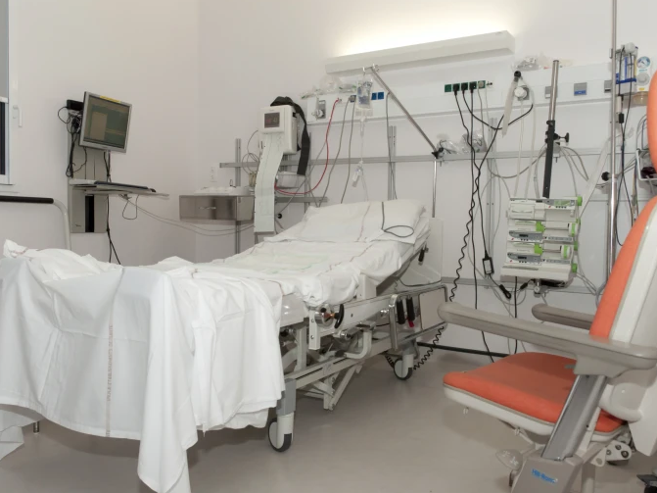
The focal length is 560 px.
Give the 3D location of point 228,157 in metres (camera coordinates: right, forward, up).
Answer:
(-0.94, 5.28, 0.84)

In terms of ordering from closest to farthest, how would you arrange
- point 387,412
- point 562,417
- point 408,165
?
point 562,417 < point 387,412 < point 408,165

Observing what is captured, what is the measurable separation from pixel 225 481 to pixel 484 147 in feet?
9.43

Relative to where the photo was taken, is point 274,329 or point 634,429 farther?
point 274,329

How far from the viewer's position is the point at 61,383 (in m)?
1.94

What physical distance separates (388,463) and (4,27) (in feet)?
12.1

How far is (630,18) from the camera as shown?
11.7 ft

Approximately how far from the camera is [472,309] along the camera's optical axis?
152 centimetres

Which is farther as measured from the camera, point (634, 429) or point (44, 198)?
point (44, 198)

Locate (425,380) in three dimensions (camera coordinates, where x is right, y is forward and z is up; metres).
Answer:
(0.62, 3.54, -0.85)

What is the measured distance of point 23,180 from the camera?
3968 millimetres

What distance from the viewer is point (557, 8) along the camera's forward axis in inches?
149

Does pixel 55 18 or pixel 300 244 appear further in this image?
pixel 55 18

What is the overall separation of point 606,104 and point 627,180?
0.52 metres

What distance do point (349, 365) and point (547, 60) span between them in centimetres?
256

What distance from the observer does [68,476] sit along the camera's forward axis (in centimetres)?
217

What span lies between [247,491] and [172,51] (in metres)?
4.27

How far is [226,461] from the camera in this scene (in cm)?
234

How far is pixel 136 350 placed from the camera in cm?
177

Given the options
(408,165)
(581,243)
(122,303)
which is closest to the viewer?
(122,303)

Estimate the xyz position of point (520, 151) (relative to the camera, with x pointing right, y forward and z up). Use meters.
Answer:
(1.31, 3.79, 0.65)

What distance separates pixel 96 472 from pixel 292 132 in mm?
3036

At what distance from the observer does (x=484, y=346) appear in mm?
4116
